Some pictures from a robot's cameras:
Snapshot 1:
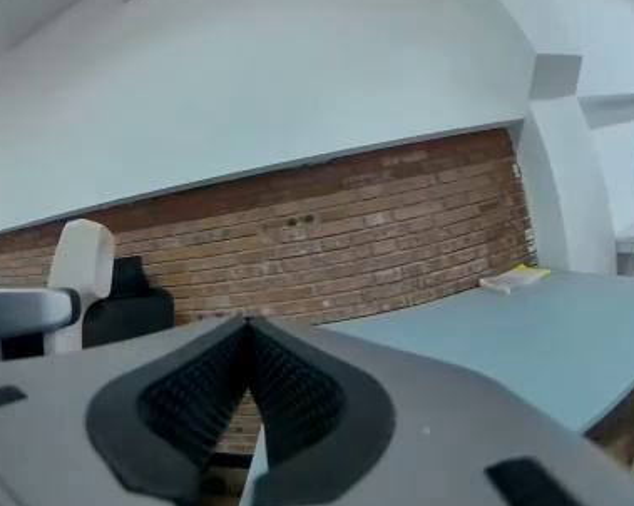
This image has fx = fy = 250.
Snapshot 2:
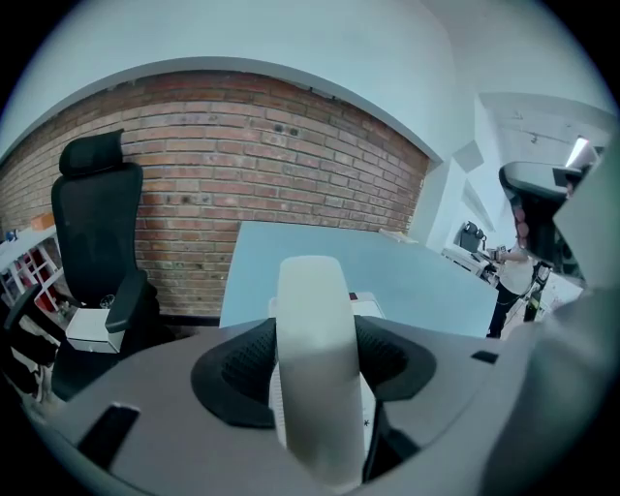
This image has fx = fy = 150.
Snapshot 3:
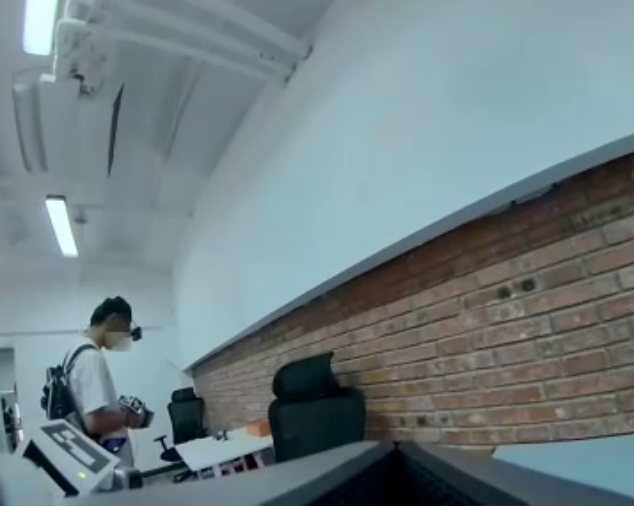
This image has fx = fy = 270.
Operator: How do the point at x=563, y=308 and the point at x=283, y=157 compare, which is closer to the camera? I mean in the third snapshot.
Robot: point at x=563, y=308
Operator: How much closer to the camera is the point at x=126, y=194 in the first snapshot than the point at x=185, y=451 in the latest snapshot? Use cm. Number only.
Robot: 55.1
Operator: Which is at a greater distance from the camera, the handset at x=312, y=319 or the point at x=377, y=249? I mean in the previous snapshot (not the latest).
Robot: point at x=377, y=249
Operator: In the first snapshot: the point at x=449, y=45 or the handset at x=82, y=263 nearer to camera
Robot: handset at x=82, y=263
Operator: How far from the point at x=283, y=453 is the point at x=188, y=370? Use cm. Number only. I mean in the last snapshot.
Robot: 303.8
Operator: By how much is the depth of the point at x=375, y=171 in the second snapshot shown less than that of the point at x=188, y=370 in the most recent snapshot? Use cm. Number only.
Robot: 267.3
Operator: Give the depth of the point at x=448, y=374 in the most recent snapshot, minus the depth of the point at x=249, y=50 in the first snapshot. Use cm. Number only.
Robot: -15.4
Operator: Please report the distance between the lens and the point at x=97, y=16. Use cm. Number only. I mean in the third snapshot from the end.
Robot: 73.0
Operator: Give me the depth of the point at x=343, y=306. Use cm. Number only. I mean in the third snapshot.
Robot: 113.6
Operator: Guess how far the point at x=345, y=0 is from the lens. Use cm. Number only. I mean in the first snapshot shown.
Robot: 84.9
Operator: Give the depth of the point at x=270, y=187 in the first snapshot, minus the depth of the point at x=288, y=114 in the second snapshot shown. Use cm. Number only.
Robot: 50.8
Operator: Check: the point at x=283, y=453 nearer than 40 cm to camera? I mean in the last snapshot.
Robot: no
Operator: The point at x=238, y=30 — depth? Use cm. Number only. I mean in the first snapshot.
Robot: 82.9
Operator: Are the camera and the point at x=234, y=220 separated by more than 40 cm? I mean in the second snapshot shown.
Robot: yes
